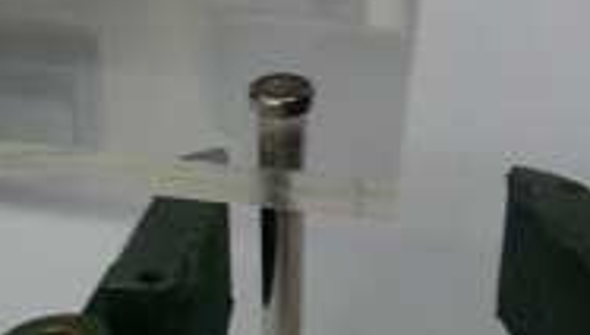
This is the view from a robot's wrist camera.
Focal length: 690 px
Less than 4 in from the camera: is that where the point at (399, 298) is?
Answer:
no
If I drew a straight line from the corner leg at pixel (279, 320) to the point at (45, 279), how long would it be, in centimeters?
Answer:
8.1 cm
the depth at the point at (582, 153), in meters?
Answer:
0.165 m
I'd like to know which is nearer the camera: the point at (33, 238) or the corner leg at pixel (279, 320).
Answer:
the corner leg at pixel (279, 320)
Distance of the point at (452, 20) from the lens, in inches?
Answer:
7.9 in
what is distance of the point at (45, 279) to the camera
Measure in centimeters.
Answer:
14.8 cm
